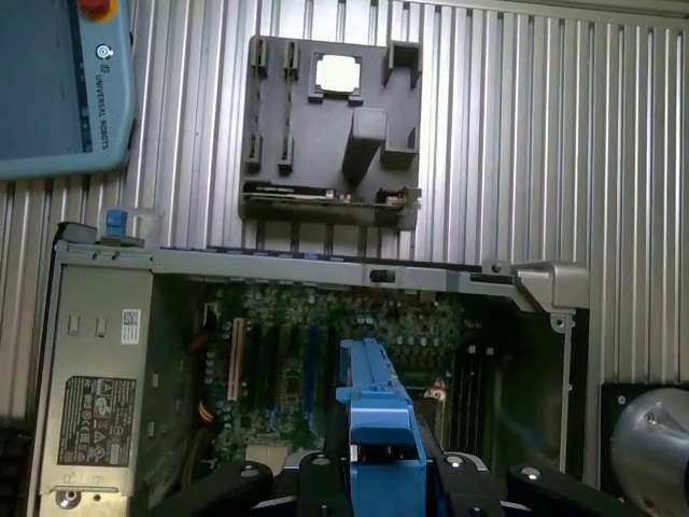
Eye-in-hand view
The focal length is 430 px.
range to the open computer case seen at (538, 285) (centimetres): 33.7
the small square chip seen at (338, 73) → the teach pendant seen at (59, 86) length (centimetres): 30.2
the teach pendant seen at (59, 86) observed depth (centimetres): 45.1
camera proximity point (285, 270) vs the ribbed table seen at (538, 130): point (285, 270)
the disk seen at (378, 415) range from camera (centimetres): 10.8
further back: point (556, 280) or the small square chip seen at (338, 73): small square chip seen at (338, 73)
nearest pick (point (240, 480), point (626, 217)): point (240, 480)
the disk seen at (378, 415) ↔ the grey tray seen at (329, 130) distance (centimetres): 42.8
